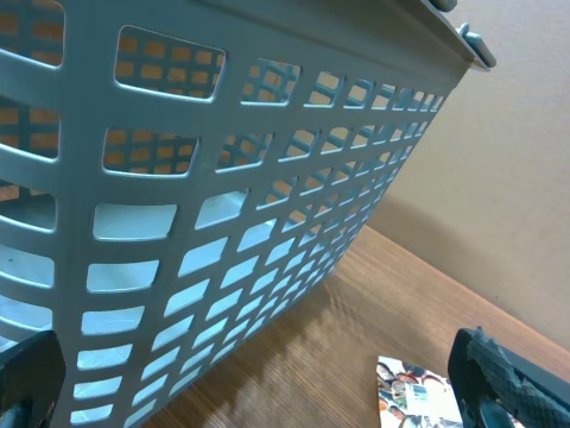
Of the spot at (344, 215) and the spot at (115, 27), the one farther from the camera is the spot at (344, 215).
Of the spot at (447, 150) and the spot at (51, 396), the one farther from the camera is the spot at (447, 150).
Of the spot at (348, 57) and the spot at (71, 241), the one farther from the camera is the spot at (348, 57).
